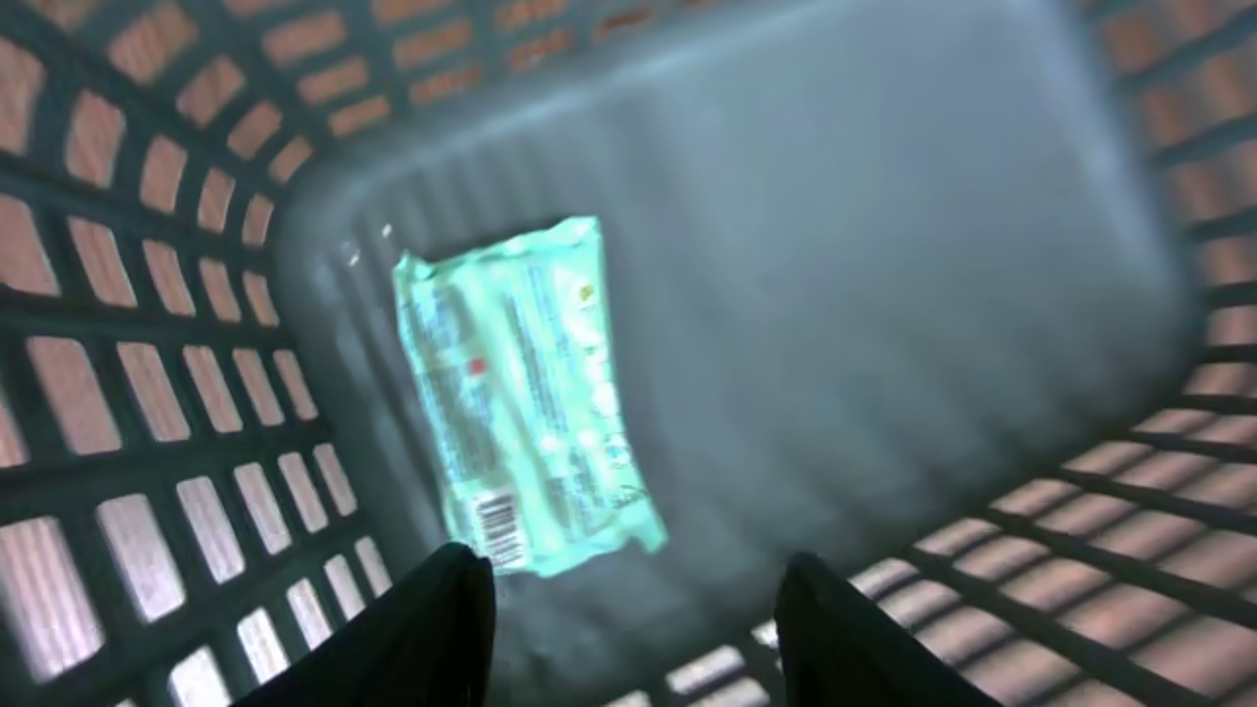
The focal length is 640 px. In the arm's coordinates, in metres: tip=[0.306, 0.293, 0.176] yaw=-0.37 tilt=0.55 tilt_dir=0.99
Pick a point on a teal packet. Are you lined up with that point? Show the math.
Teal packet: pixel (546, 503)
Going straight down, the gripper lands at: (577, 477)
Error right in the image ≈ -0.011 m
Error up in the image ≈ -0.010 m
Image right, in the arm's axes = (cos(yaw), sin(yaw)) = (cos(-0.37), sin(-0.37)) = (0.932, -0.362)
Image up, in the arm's axes = (-sin(yaw), cos(yaw)) = (0.362, 0.932)
Move = error right * image right + error up * image up = -0.011 * (0.932, -0.362) + (-0.010) * (0.362, 0.932) = (-0.014, -0.005) m
Goal = tip + move = (0.306, 0.293) + (-0.014, -0.005) = (0.292, 0.288) m
Distance to move = sqrt((-0.014)^2 + (-0.005)^2) = 0.015 m
Lined up (within 0.02 m)? 0.015 < 0.02, so yes
